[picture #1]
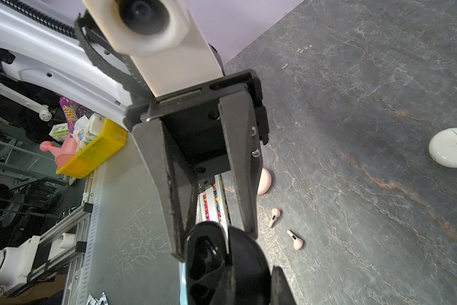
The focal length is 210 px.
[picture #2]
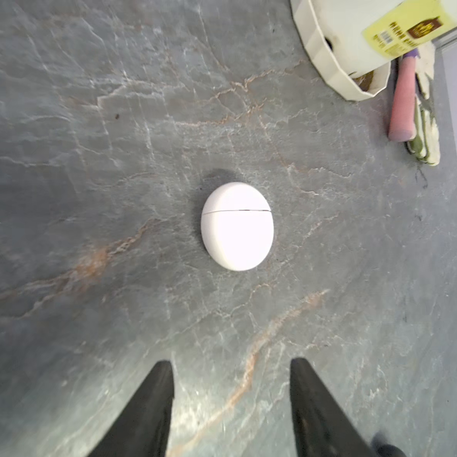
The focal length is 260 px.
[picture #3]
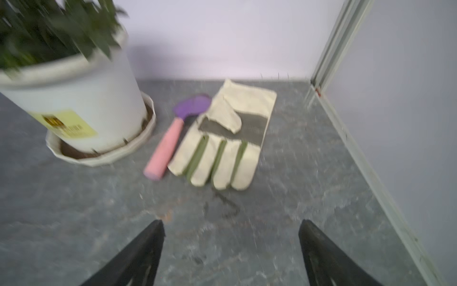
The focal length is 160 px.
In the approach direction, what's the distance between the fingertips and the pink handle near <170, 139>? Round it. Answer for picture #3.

Approximately 7 inches.

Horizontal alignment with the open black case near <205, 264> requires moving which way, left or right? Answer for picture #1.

Left.

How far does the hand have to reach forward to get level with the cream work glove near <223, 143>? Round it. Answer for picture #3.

Approximately 7 inches.

